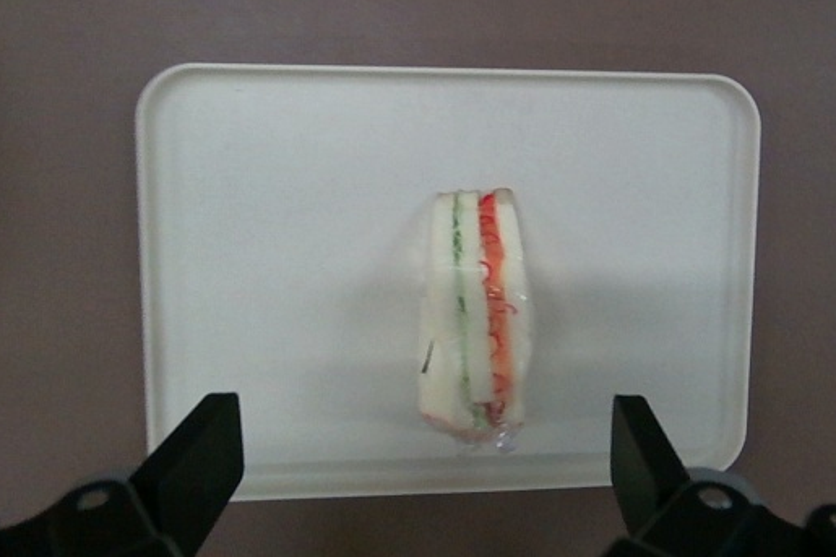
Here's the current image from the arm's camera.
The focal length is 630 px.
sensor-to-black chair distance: Black chair not found
camera depth of the tray at pixel [281, 260]: 39 centimetres
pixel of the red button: Not visible
